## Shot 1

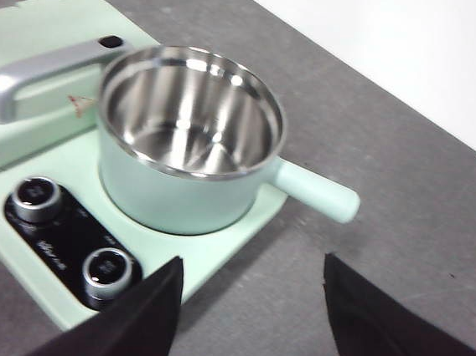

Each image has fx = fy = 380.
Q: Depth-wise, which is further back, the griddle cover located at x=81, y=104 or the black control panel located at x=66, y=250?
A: the griddle cover
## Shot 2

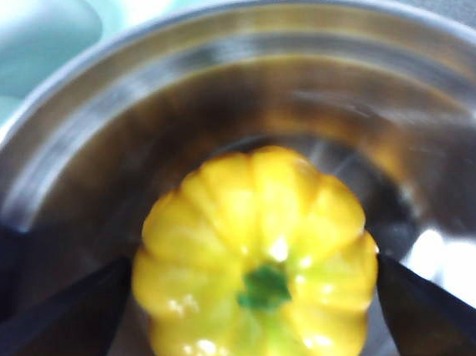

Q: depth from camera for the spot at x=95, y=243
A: about 11.8 centimetres
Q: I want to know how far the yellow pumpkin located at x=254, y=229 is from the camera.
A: about 9.9 centimetres
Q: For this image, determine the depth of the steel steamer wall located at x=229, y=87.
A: about 10.4 centimetres
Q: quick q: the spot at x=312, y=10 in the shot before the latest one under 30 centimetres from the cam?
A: no
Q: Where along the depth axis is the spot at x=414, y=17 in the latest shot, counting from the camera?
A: about 7.5 centimetres
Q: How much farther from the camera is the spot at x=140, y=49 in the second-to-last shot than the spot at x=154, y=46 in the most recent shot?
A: 24.8 centimetres
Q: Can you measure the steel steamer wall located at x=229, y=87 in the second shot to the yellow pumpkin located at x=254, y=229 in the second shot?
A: about 3.9 centimetres
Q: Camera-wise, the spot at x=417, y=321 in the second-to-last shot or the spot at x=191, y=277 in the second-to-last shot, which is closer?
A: the spot at x=417, y=321 in the second-to-last shot
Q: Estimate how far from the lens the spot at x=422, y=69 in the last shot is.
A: about 9.3 centimetres
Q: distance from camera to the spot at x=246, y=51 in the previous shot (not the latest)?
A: about 65.4 centimetres
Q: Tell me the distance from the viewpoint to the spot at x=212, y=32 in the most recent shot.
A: about 8.1 centimetres
